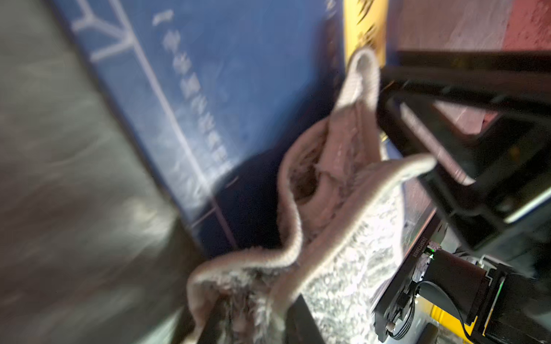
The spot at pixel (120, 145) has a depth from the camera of 6 centimeters.
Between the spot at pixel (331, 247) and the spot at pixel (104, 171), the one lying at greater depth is the spot at pixel (331, 247).
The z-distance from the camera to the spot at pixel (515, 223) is 9 centimeters.
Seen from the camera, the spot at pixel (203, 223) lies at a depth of 9 centimeters.
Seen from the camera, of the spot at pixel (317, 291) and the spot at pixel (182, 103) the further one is the spot at pixel (317, 291).
